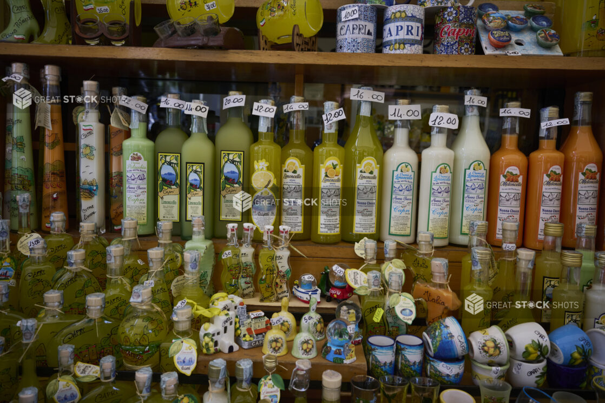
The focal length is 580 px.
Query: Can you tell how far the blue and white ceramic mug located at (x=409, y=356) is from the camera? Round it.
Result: 98 cm.
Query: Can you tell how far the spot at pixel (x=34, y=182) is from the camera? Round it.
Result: 124 cm.
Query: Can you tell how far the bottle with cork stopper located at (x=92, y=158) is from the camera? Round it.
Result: 121 cm.
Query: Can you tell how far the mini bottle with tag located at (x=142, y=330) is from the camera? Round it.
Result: 97 cm.
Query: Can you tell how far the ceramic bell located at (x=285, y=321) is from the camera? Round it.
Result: 102 cm.
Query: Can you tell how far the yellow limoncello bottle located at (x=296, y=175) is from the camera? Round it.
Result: 121 cm.
